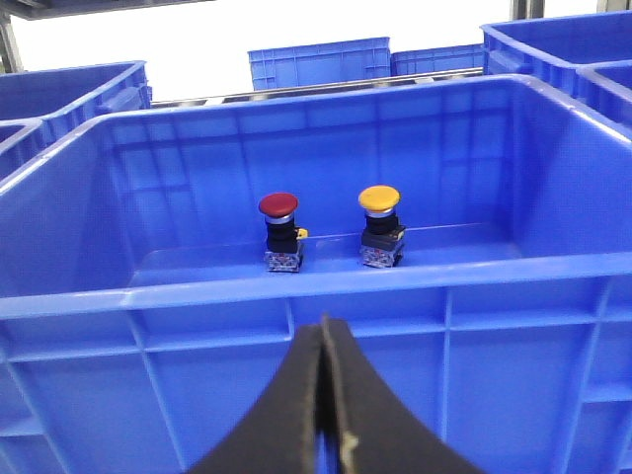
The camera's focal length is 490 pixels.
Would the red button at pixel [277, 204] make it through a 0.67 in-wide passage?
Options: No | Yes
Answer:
No
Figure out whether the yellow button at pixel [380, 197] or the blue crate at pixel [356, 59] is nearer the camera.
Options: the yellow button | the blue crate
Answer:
the yellow button
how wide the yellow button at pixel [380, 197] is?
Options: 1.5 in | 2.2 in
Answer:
1.5 in
